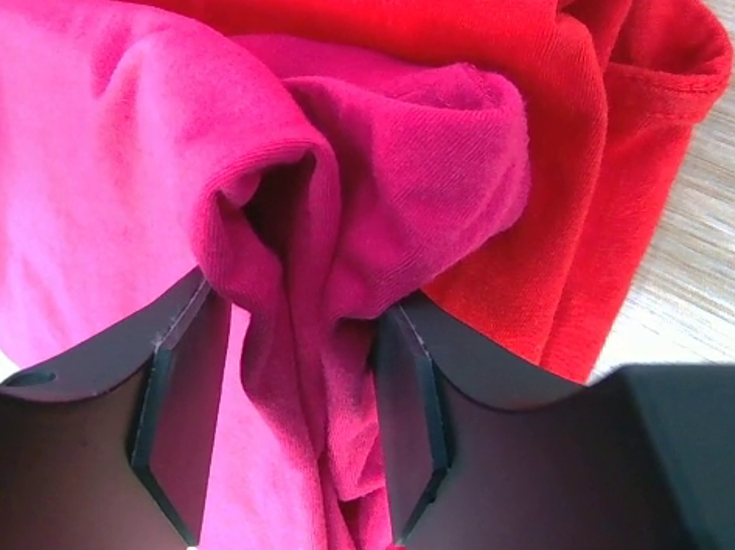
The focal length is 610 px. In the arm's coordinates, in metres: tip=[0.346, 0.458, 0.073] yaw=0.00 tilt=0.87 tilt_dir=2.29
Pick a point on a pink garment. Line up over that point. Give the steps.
Pink garment: pixel (151, 145)
Going straight down, the gripper lands at: (398, 224)
Gap right in the picture ≈ -0.030 m
Gap up in the picture ≈ 0.031 m
Picture right, in the arm's axes = (cos(yaw), sin(yaw)) = (cos(0.00), sin(0.00)) = (1.000, 0.000)
Picture up, in the arm's axes = (-sin(yaw), cos(yaw)) = (0.000, 1.000)
Move = gap right × picture right + gap up × picture up = -0.030 × (1.000, 0.000) + 0.031 × (0.000, 1.000) = (-0.030, 0.031) m
Target = tip + move = (0.346, 0.458) + (-0.030, 0.031) = (0.316, 0.489) m
Distance to move = √((-0.030)² + 0.031²) = 0.043 m
Lined up already (within 0.02 m)? 0.043 ≥ 0.02, so no
